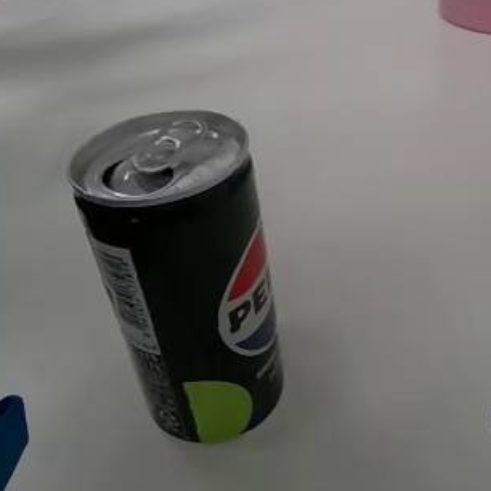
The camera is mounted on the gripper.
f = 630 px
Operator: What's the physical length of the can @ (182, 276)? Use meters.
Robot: 0.112 m.
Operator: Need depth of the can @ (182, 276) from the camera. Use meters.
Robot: 0.174 m.
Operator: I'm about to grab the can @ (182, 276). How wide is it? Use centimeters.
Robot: 5.0 cm.
